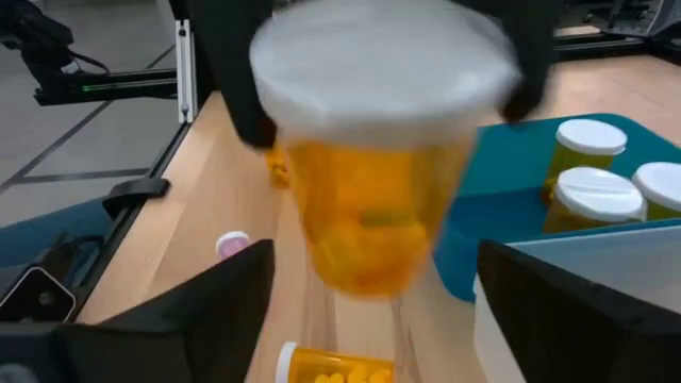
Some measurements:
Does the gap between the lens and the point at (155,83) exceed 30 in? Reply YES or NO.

NO

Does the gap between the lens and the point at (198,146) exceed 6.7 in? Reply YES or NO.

YES

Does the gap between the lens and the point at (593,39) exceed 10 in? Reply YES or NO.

YES

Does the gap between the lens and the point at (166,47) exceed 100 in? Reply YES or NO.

YES

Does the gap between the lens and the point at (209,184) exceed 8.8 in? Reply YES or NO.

YES

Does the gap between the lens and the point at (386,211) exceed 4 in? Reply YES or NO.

NO

